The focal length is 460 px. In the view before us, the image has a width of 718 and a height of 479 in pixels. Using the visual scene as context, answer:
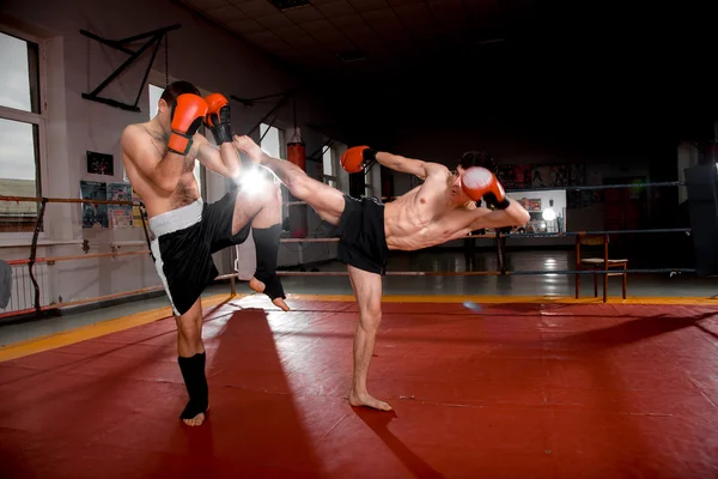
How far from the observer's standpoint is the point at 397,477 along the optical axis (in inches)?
55.1

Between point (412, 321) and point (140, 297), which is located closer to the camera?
point (412, 321)

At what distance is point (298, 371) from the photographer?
8.01ft

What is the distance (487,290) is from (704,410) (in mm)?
3672

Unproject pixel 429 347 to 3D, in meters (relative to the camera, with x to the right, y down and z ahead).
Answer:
(0.43, 0.67, 2.85)

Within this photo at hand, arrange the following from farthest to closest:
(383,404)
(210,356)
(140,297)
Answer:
(140,297) > (210,356) > (383,404)

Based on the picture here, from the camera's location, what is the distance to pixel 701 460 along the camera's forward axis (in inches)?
57.2

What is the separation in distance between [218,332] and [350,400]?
1740 mm

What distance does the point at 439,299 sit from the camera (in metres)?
4.46

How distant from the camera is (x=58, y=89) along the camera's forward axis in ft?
15.2

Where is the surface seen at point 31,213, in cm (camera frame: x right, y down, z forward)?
(-324, -25, 458)

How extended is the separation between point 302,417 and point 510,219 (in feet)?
3.78

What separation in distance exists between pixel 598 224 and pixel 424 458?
12.7 m

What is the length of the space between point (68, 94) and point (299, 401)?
4.38m

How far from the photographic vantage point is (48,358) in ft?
9.27

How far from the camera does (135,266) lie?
5.54m

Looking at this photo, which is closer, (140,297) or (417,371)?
(417,371)

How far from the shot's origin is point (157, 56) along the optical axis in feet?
18.9

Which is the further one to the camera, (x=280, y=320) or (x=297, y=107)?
(x=297, y=107)

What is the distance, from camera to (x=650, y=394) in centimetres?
200

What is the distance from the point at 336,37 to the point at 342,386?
691cm

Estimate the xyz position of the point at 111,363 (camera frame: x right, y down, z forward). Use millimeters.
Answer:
(-1443, 723, 2699)

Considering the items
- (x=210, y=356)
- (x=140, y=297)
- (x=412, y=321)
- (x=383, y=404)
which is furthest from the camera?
(x=140, y=297)
